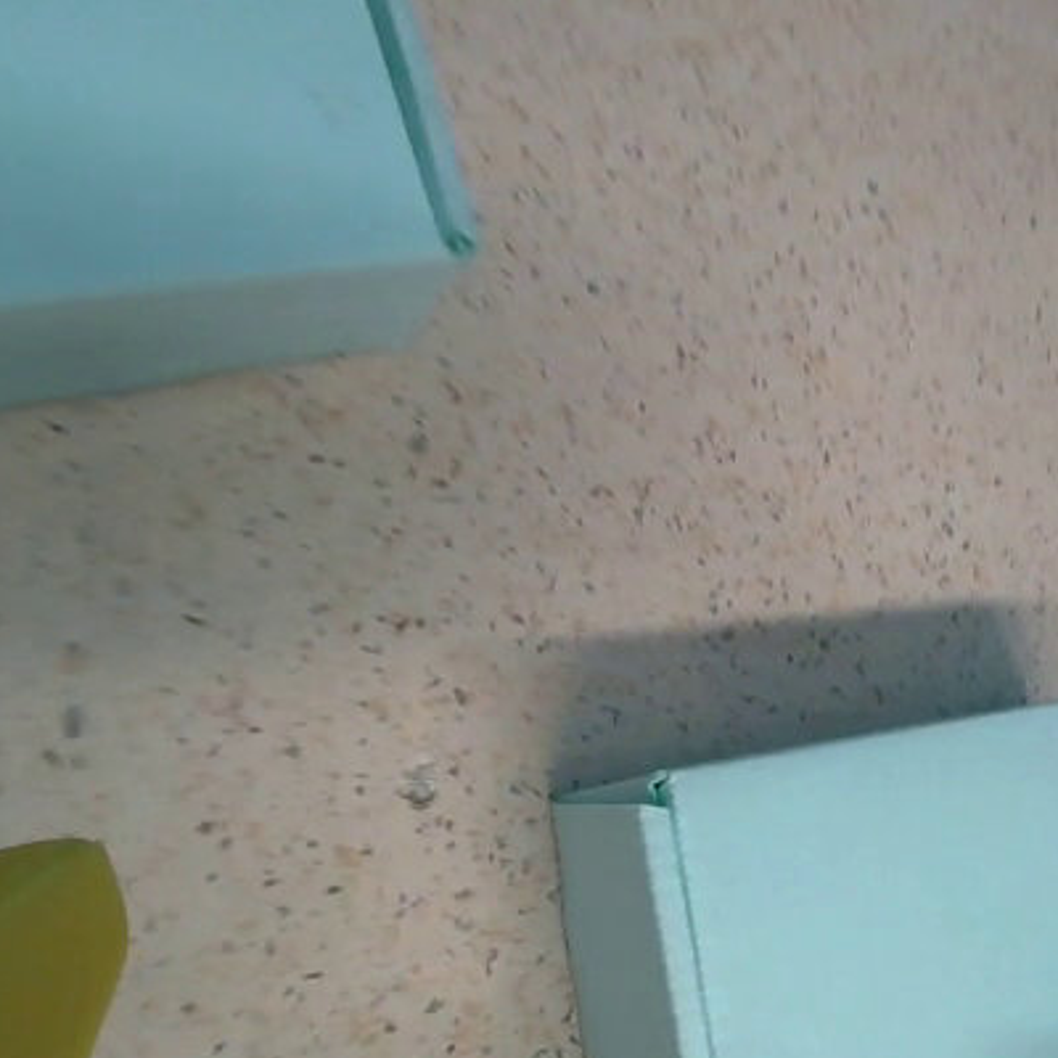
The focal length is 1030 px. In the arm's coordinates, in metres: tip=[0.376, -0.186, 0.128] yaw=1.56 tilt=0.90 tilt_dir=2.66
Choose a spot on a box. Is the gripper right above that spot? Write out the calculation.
Box: at (842, 942)
Spot straight below the gripper: (308, 871)
Offset right in the image ≈ 0.091 m
Offset up in the image ≈ -0.012 m
Image right, in the arm's axes = (cos(yaw), sin(yaw)) = (cos(1.56), sin(1.56)) = (0.011, 1.000)
Image up, in the arm's axes = (-sin(yaw), cos(yaw)) = (-1.000, 0.011)
Move = offset right × image right + offset up × image up = 0.091 × (0.011, 1.000) + (-0.012) × (-1.000, 0.011) = (0.013, 0.091) m
Target = tip + move = (0.376, -0.186) + (0.013, 0.091) = (0.389, -0.095) m
Distance to move = √(0.013² + 0.091²) = 0.092 m
Lined up (within 0.02 m)? 0.092 ≥ 0.02, so no
